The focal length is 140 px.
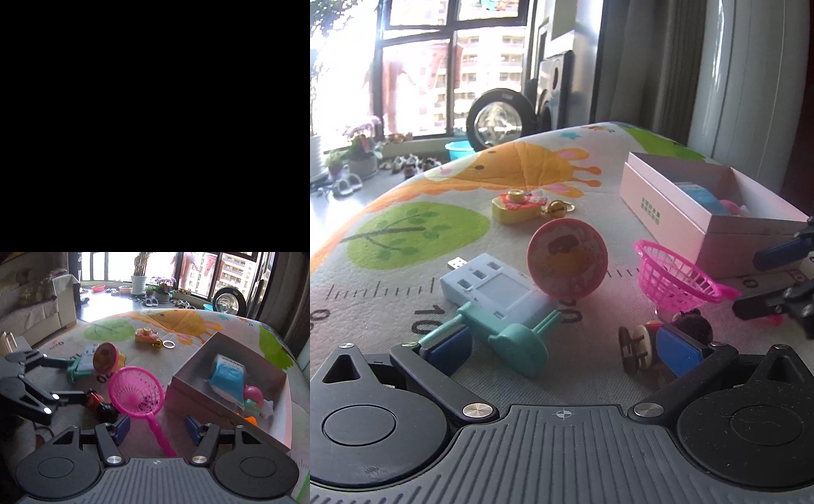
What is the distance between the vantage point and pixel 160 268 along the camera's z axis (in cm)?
210.7

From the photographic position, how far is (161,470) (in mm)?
51

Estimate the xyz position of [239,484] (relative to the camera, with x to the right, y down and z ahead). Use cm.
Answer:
(3.0, 3.8, 3.7)

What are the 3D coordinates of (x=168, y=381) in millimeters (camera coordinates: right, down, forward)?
(20, 0, 263)

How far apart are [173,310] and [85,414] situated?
445mm

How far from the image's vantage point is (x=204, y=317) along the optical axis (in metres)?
0.445

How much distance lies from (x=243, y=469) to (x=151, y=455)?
146 millimetres

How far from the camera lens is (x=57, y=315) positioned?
1147 mm

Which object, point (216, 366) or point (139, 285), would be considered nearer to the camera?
point (216, 366)

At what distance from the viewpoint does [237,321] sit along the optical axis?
448mm

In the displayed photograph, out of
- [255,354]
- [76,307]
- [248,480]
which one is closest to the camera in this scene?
[248,480]

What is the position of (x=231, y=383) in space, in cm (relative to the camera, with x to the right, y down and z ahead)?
(12.4, 0.3, 22.0)

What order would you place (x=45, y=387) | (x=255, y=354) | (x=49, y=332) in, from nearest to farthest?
(x=45, y=387), (x=255, y=354), (x=49, y=332)

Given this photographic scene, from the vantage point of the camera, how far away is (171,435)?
193 millimetres

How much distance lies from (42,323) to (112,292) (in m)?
1.924

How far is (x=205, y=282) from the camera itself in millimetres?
2054

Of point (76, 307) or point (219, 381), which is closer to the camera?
point (219, 381)

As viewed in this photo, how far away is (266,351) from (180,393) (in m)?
0.387

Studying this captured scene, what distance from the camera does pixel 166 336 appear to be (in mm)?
376

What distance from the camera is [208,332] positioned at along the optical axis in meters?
0.403

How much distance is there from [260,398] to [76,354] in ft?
1.295

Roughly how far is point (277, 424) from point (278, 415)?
2.2cm

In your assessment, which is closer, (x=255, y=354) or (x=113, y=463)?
(x=113, y=463)
